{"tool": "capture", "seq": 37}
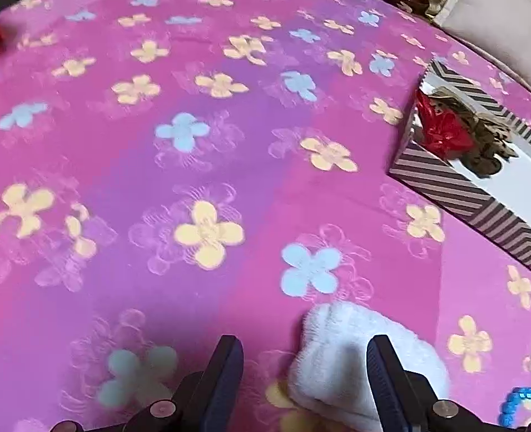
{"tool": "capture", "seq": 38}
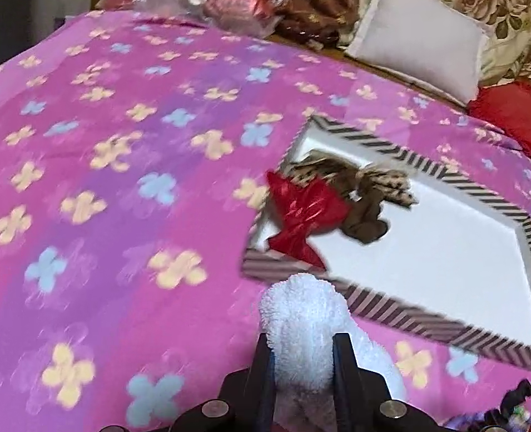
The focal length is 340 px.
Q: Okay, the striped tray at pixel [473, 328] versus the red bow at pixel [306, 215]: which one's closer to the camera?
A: The striped tray.
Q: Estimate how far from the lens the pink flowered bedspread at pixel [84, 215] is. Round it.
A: 27 cm.
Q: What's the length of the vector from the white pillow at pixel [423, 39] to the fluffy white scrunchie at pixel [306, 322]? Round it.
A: 98 cm.
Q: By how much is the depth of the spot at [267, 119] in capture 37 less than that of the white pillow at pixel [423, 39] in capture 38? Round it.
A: 54 cm.
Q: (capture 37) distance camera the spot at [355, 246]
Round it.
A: 21 cm.
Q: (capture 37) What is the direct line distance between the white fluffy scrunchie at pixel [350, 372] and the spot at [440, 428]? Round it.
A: 7 cm.
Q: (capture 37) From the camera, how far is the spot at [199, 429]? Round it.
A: 6 cm.
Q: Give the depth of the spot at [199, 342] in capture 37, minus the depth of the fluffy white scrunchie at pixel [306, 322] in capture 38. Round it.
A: 5 cm.
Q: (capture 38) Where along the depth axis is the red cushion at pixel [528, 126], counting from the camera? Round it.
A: 67 cm.
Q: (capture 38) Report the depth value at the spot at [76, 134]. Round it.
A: 35 cm.
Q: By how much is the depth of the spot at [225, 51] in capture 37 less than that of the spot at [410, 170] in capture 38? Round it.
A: 8 cm.
